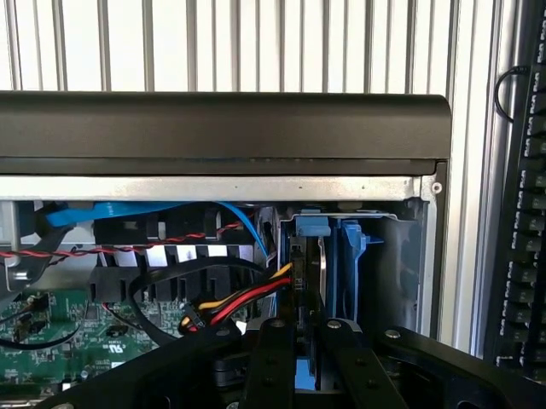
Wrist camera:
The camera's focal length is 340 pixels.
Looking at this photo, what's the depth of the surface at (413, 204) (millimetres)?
Roughly 168 mm.
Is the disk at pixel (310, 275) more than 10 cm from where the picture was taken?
yes
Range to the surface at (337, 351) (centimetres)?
About 9 cm.
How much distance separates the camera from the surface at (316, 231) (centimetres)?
It's roughly 16 cm from the lens.
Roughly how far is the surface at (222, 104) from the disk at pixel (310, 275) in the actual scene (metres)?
My estimate is 0.09 m.
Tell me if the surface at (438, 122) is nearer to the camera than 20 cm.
yes
